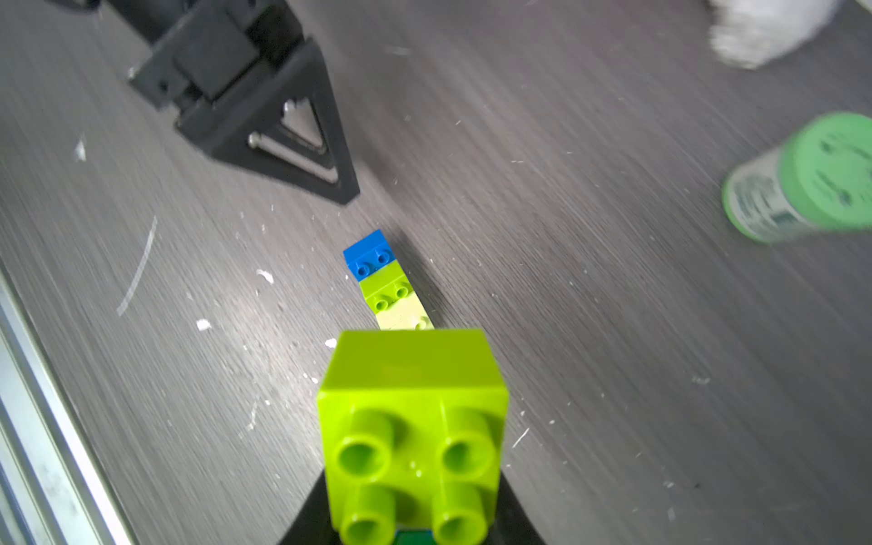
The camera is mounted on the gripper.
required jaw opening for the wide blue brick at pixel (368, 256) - 31mm
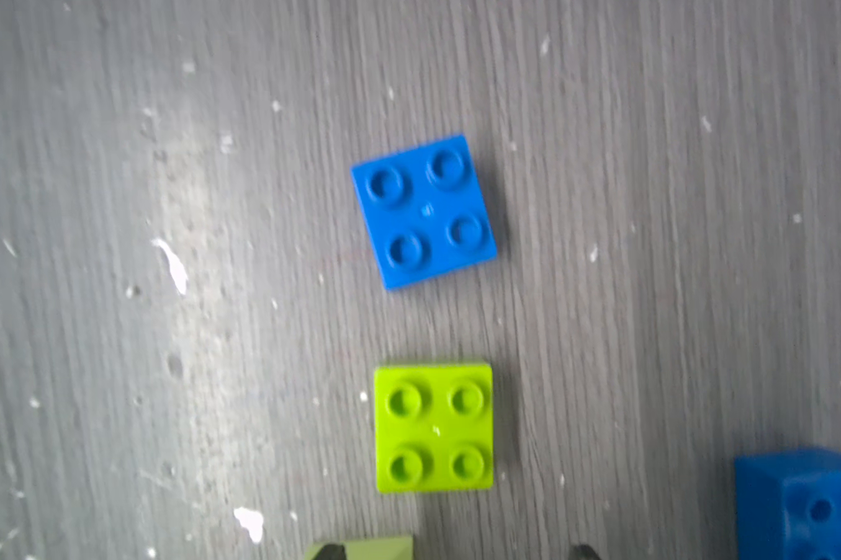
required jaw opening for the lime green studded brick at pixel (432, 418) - 31mm
